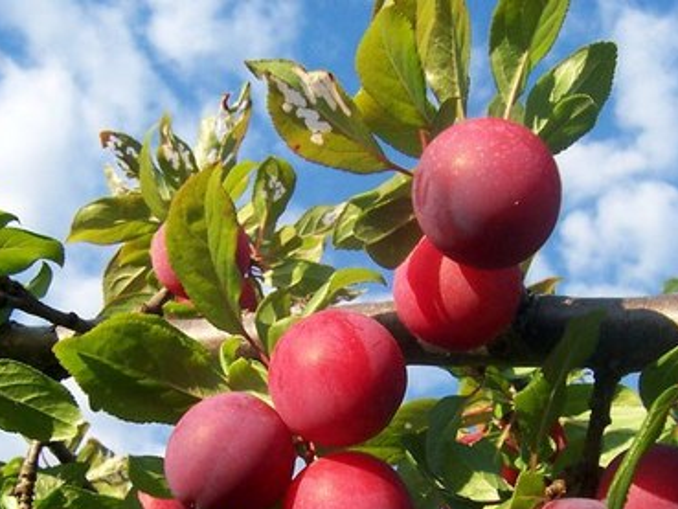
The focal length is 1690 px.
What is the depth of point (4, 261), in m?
0.591
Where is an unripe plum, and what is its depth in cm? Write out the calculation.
Position in the image: (487, 192)
Opposite edges: (445, 129), (528, 256)
Size in pixels = √((528 - 445)² + (256 - 129)²) = 152 px
Actual size ≈ 4.1 cm
Depth = focal length × actual size / size in pixels = 1690 × 4.1 / 152 = 45.6 cm
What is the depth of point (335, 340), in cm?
46.0
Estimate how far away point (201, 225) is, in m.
0.481
